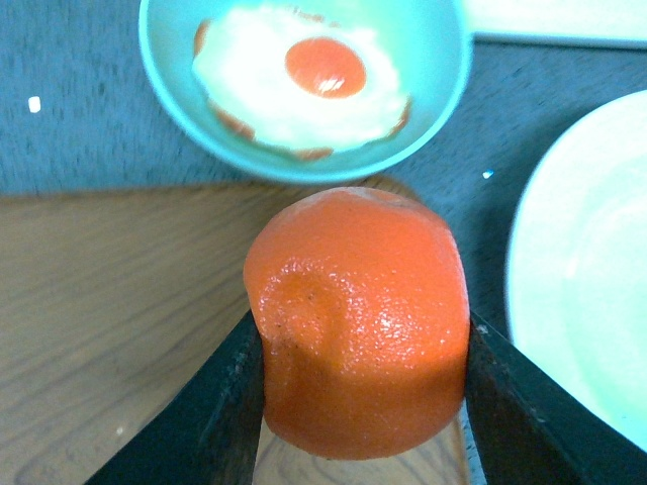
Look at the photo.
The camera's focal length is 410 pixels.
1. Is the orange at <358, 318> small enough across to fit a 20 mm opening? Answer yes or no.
no
